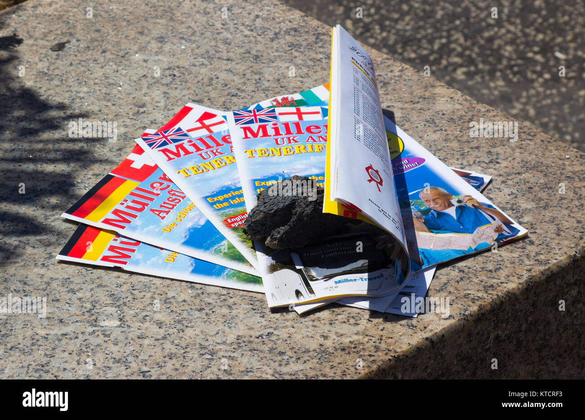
(1) Length of the black volcanic rock in centimeters?
Solution: close to 12.0 cm
(2) Tell me the distance between the camera and the black volcanic rock. Use centimeters.
Solution: That's 82.5 cm.
